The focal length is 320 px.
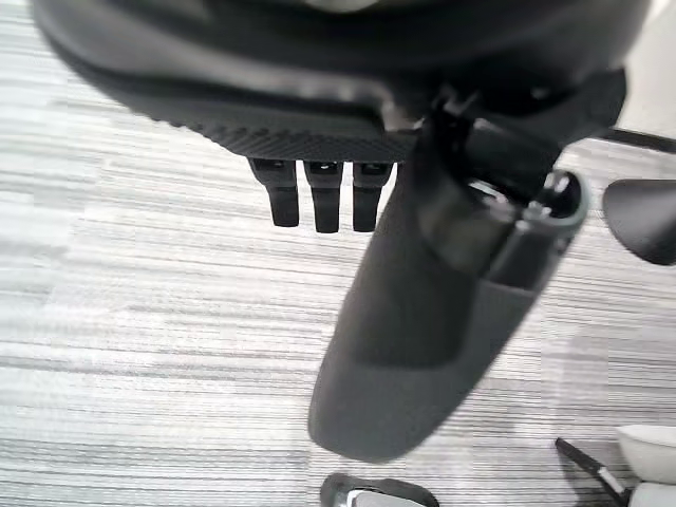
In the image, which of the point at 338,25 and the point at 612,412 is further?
the point at 612,412

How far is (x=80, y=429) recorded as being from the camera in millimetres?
471

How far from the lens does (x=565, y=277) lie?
0.719 m

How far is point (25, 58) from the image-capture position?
2.238 ft

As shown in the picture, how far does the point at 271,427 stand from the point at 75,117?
2.369ft

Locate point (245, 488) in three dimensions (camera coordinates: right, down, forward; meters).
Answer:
(-0.162, 0.336, 0.481)

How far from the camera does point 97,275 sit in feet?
1.806

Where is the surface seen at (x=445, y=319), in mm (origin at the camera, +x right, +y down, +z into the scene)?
(17, 10, 60)

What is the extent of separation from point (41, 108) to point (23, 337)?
1.549 ft

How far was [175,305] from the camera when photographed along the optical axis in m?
0.555

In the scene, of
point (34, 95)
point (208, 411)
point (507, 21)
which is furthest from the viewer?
point (34, 95)

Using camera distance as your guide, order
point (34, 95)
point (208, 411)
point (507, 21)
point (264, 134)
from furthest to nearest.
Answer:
point (34, 95), point (208, 411), point (264, 134), point (507, 21)

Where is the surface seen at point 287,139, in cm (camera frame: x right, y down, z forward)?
(-1.4, -2.6, 6.8)

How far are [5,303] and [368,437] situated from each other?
2.312 ft

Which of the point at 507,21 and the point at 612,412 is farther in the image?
the point at 612,412

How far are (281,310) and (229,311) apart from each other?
0.089 meters

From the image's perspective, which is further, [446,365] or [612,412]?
[612,412]

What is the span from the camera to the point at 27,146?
61.1 cm

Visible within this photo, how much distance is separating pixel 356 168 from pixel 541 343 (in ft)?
2.215

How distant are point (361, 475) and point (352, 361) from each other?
534mm

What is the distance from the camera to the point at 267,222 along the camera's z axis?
64.1 cm

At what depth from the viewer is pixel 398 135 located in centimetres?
5.9

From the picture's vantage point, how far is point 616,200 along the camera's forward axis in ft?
2.579
